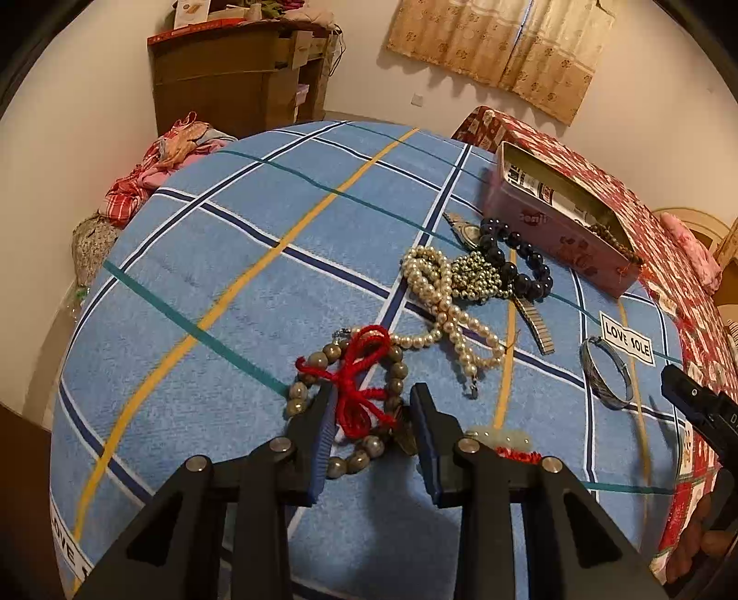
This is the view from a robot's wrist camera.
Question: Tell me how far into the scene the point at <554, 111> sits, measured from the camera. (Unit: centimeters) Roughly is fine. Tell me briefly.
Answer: 138 cm, roughly.

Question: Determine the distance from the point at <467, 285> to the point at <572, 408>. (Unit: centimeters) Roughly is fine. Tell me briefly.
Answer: ~11 cm

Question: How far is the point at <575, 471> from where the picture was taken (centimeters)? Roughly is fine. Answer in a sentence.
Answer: I'd say 12 cm.

